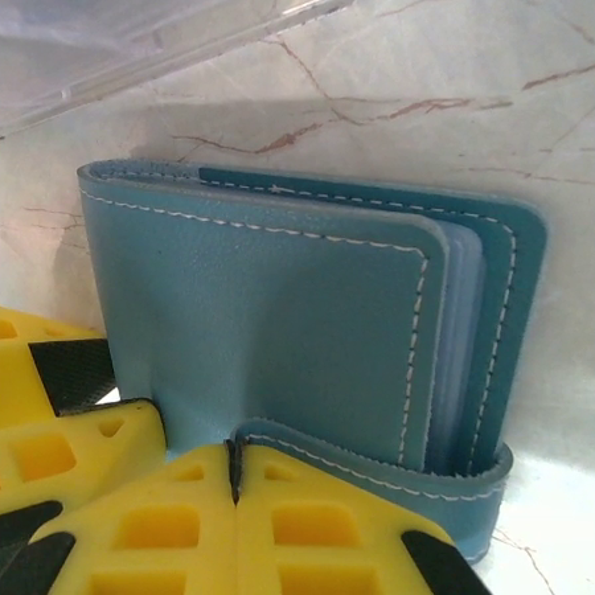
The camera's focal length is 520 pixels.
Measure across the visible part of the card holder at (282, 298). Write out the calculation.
True size ≈ 7.9 cm
Edges: (102, 301), (517, 349)
Size in pixels = √((517 - 102)² + (349 - 301)²) = 418 px
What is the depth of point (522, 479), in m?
0.09
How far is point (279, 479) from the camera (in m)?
0.08
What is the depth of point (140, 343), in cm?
11.0
